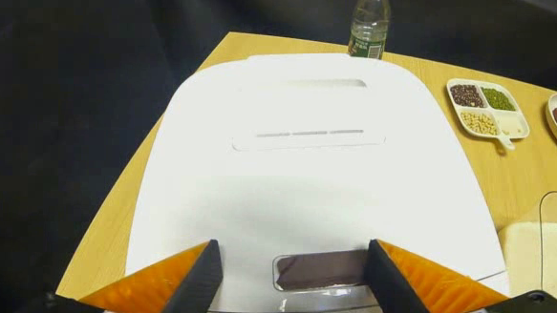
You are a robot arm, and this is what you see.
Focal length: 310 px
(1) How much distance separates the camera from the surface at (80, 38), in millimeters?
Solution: 474
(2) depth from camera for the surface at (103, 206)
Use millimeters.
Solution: 344
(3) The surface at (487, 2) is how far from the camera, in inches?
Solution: 16.7
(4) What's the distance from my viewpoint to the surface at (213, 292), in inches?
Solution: 4.9
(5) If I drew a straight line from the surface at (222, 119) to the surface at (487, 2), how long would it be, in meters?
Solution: 0.593
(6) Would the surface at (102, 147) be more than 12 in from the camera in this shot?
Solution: Yes
